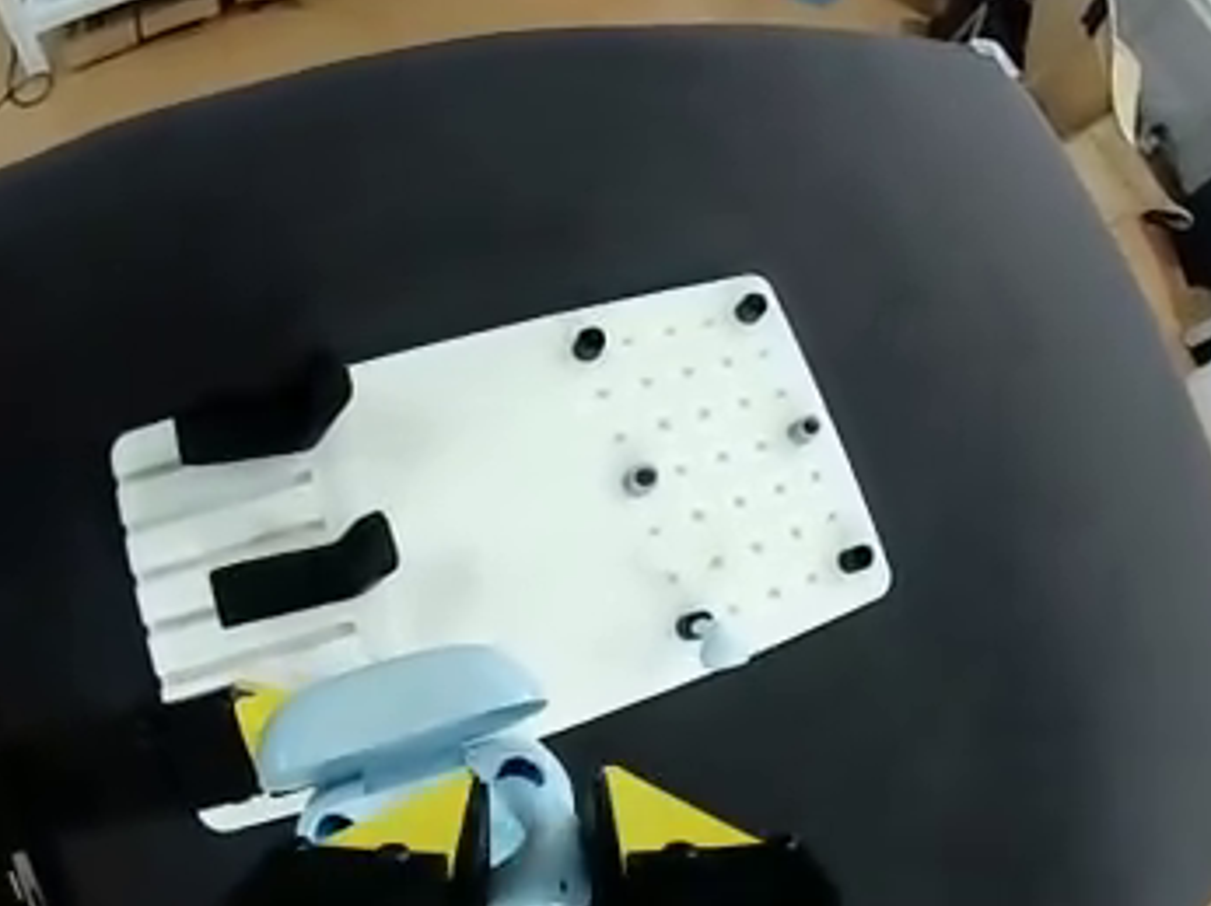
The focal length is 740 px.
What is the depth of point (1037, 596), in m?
0.323
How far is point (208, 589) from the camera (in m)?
0.250
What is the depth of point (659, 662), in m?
0.277
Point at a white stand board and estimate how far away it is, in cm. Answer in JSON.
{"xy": [502, 449], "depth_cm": 28.5}
